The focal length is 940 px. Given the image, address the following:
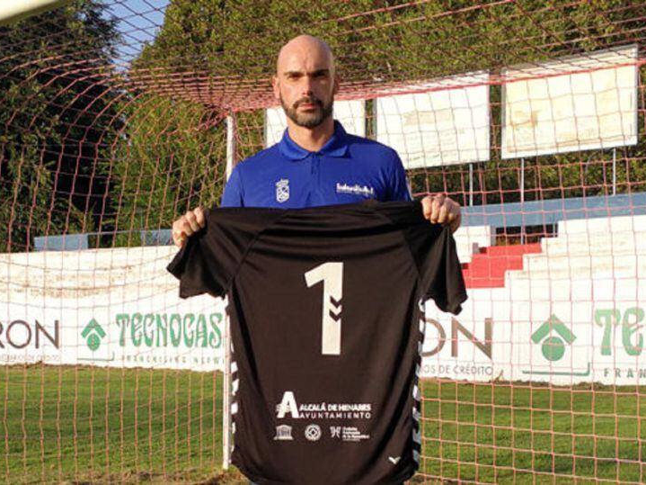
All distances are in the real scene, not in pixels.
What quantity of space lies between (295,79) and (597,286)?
10062mm

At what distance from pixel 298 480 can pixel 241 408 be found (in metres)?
0.25

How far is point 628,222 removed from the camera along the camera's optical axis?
13.4 m

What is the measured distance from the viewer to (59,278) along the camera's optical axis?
57.0 ft

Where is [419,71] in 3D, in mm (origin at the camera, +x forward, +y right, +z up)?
(6906, 703, 1249)

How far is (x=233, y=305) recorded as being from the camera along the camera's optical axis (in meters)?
2.58

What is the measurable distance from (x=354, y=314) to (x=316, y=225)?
0.26 metres

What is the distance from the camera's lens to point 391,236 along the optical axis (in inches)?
99.8

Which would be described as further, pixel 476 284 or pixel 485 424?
pixel 476 284

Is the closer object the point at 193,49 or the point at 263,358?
the point at 263,358

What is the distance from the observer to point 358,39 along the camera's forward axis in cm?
621

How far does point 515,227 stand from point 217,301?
6.58m

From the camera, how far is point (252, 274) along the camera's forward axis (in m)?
2.59

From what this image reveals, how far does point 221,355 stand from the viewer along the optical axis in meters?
13.1

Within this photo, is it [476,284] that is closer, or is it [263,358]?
[263,358]

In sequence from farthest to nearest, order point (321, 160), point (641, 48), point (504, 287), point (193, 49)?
point (504, 287) → point (641, 48) → point (193, 49) → point (321, 160)

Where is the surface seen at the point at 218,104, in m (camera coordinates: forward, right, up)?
(6.98, -0.77, 1.02)

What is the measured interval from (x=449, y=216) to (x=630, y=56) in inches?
177

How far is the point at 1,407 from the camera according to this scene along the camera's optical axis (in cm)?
1019

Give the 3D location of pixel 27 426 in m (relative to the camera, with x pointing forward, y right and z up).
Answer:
(8.47, -2.67, -1.66)

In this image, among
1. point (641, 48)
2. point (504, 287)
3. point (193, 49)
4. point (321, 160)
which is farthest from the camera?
point (504, 287)

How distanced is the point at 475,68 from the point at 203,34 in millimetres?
2013

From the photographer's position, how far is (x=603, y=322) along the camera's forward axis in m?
10.9
